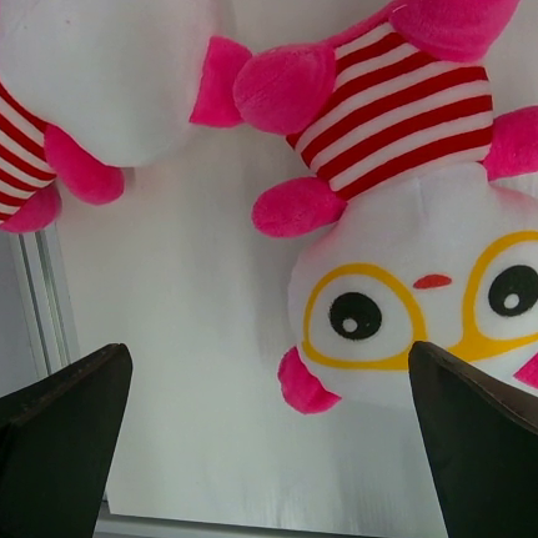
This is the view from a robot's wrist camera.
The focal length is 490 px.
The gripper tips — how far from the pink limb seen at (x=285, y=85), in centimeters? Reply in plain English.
Approximately 10.4 centimeters.

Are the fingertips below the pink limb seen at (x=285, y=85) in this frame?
Yes.

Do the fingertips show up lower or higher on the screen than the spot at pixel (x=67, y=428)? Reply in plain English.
In the photo, the fingertips appear higher than the spot at pixel (x=67, y=428).

